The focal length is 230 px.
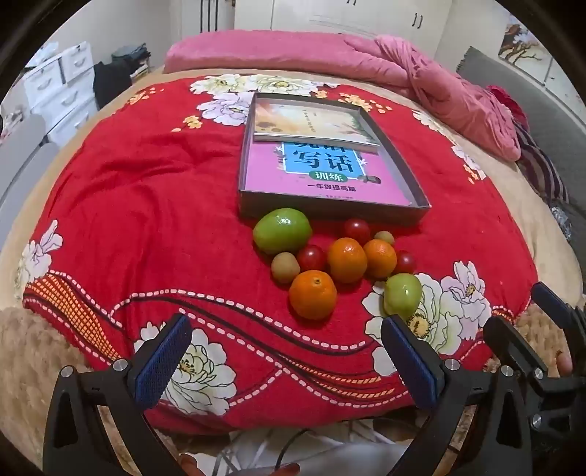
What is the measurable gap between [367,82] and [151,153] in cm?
78.8

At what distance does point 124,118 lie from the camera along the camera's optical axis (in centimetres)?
31.6

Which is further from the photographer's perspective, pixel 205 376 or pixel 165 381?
pixel 205 376

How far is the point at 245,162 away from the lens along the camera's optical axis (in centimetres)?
26.3

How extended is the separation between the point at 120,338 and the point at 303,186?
25.6cm

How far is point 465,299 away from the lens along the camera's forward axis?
20.6 centimetres

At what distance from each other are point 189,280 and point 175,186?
13.3cm

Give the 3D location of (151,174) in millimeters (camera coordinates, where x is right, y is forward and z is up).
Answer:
(-192, 263, 107)

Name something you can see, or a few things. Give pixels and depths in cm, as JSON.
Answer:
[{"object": "bed", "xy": [153, 204], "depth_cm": 22.3}, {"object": "large smooth green fruit", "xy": [282, 230], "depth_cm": 19.8}, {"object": "shallow grey cardboard box", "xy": [410, 172], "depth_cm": 27.2}]

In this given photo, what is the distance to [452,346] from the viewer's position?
0.613ft

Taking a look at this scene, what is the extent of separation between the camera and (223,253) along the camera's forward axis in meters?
0.205

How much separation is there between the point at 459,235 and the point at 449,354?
171 millimetres

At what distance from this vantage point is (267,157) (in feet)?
0.940

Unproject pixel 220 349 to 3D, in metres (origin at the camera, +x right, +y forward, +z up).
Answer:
(-0.056, 0.170, -0.083)

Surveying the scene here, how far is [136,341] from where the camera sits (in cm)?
15.8

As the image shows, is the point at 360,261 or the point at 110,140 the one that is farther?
the point at 110,140

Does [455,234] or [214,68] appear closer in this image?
[455,234]

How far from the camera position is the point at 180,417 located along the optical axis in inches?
5.82
